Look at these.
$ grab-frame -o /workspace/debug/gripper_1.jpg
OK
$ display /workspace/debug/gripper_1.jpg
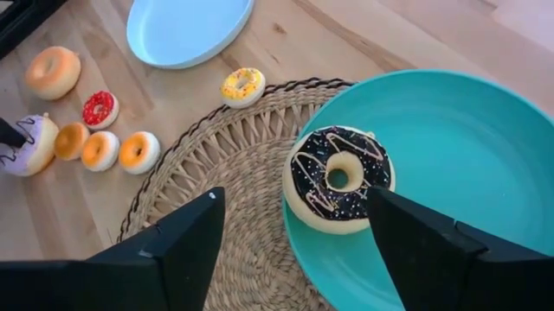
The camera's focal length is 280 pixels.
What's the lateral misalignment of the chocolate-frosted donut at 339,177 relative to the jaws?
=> right 4.0 cm
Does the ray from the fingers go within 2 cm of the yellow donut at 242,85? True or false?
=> false
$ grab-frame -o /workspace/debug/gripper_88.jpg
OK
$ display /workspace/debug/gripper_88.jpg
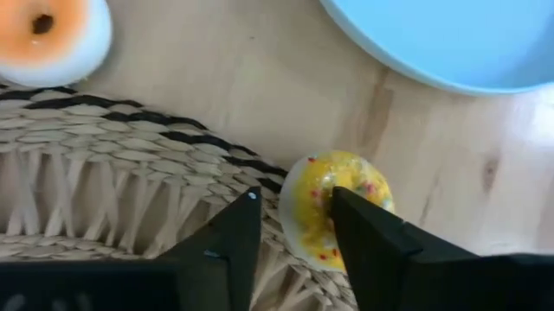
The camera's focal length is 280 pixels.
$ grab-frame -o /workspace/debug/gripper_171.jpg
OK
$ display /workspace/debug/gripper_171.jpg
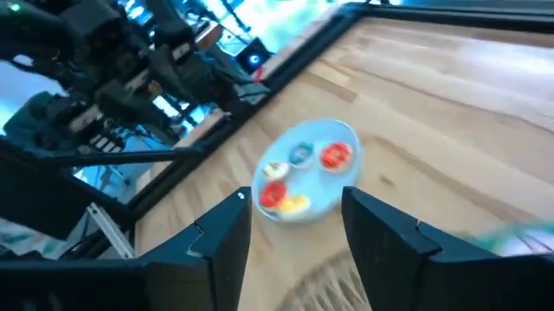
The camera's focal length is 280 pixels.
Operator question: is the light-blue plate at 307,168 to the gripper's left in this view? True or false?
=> false
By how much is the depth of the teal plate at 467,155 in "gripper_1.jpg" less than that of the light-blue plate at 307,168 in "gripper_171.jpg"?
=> 22.4 cm
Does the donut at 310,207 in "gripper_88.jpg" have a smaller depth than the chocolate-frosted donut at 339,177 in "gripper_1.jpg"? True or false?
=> true
